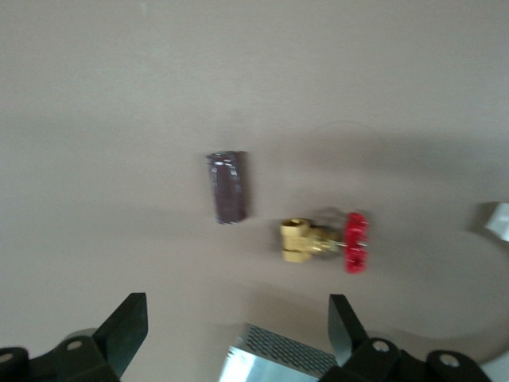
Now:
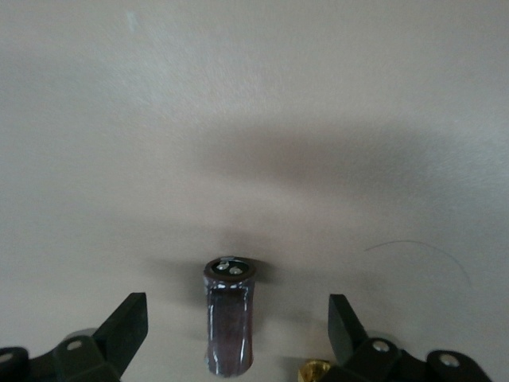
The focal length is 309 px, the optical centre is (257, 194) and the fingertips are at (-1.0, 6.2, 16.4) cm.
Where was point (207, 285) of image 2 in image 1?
[209, 162]
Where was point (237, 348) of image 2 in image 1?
[234, 202]
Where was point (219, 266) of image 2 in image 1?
[215, 154]
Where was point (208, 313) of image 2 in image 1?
[212, 181]
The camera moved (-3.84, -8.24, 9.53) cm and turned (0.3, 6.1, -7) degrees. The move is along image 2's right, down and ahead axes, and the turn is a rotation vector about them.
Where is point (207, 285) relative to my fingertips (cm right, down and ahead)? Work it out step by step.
In image 1: (209, 162)
Lens distortion: small
Corrected for the turn = (209, 162) rotated by (-0.3, -6.1, 7) degrees = (179, 155)
Parallax in y = 155 - 285 = -130 px
Pixels from centre = 155 - 194 = -39 px
Depth = (focal length * move down - pixels from centre * move ahead) / parallax = (309 * (-8.24) - (-39) * 9.53) / (-130) = (-2546.16 - (-371.67)) / (-130) = -2174.49 / (-130) = 16.7 cm
Right of the camera = (x - centre x) * depth / focal length = (207 - 257) * 16.7 / 309 = -2.7 cm
Down from the camera = (y - centre y) * depth / focal length = (285 - 194) * 16.7 / 309 = 4.9 cm
From the fingertips = (right, down, depth) - fingertips = (-2.7, 4.9, 16.7) - (-1.0, 6.2, 16.4) = (-1.7, -1.3, 0.3) cm
Would closing now pinch that exact spot? maybe
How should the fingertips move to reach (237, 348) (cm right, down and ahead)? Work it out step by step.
In image 1: (234, 202)
Lens distortion: small
Corrected for the turn = (234, 202) rotated by (-0.3, -6.1, 7) degrees = (200, 199)
Parallax in y = 199 - 348 = -149 px
Pixels from centre = 199 - 194 = 5 px
Depth = (focal length * move down - pixels from centre * move ahead) / parallax = (309 * (-8.24) - 5 * 9.53) / (-149) = (-2546.16 - 47.65) / (-149) = -2593.81 / (-149) = 17.4 cm
Right of the camera = (x - centre x) * depth / focal length = (237 - 257) * 17.4 / 309 = -1.1 cm
Down from the camera = (y - centre y) * depth / focal length = (348 - 194) * 17.4 / 309 = 8.7 cm
From the fingertips = (right, down, depth) - fingertips = (-1.1, 8.7, 17.4) - (-1.0, 6.2, 16.4) = (-0.1, 2.5, 1.0) cm
Would closing now pinch that exact spot? no
